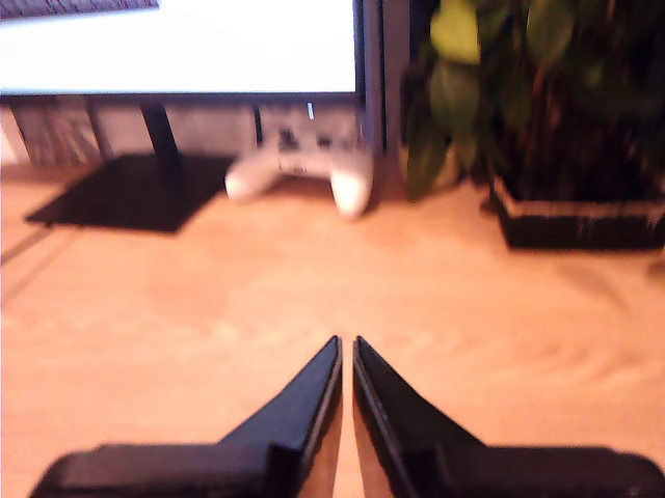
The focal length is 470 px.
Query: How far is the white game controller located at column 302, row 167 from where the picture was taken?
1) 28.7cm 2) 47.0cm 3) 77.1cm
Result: 2
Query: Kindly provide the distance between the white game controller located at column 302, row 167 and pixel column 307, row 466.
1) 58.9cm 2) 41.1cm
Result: 2
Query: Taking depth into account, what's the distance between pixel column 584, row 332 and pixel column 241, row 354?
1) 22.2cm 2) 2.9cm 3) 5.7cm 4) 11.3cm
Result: 1
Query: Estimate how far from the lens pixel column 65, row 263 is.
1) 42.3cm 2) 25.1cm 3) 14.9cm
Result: 1
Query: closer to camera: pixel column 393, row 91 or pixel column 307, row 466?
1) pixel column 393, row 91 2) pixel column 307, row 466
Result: 2
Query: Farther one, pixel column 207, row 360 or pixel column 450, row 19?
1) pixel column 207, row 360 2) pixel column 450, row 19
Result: 2
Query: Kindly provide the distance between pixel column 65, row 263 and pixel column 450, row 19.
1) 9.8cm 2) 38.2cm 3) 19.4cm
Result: 2
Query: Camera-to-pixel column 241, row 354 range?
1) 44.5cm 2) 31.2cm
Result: 2
